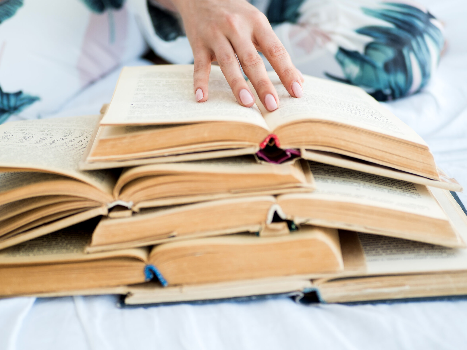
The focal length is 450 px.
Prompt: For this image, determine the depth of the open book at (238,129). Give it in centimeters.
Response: I'd estimate 33.5 cm.

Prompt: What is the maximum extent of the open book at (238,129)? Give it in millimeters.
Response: My estimate is 250 mm.

